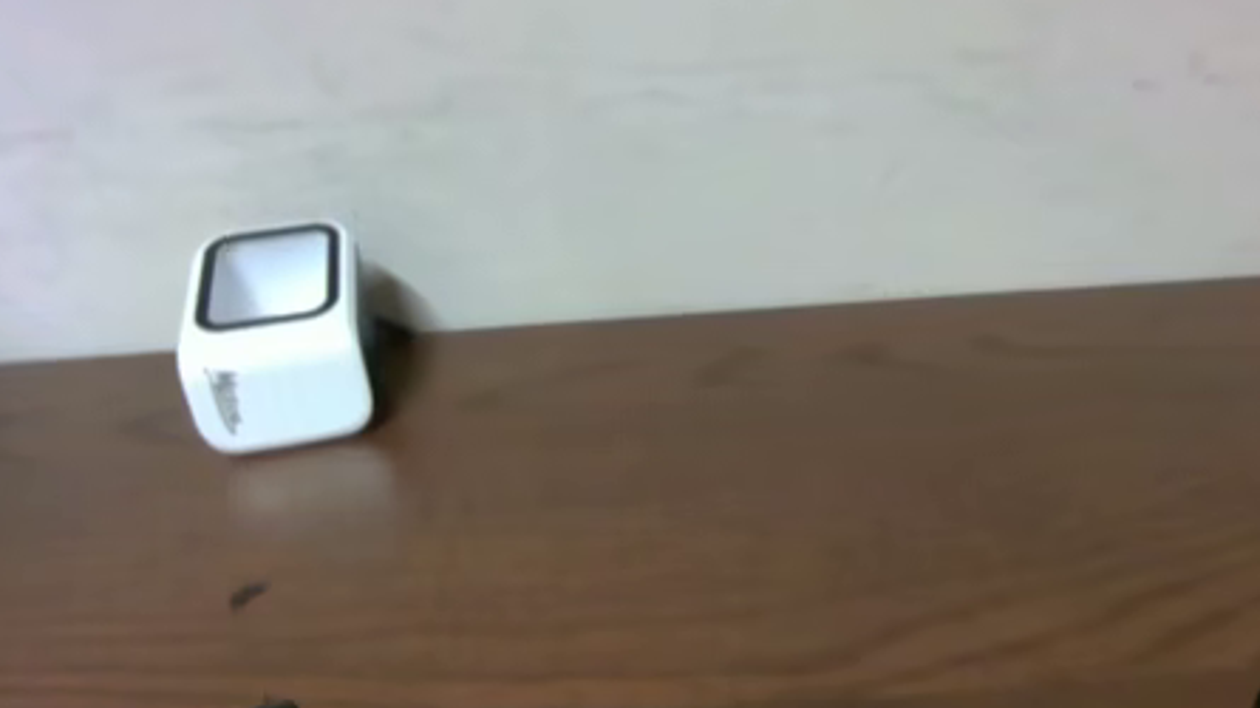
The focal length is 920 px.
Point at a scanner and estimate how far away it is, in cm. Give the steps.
Position in the image: (278, 338)
Edge pixels: (177, 350), (360, 329)
Apparent size = √((360 - 177)² + (350 - 329)²) = 184 px
Actual size ≈ 8.7 cm
Distance = focal length × actual size / apparent size = 920 × 8.7 / 184 = 43.5 cm
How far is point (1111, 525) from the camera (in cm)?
39.0
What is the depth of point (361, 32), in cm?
51.2
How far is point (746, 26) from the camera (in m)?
0.520
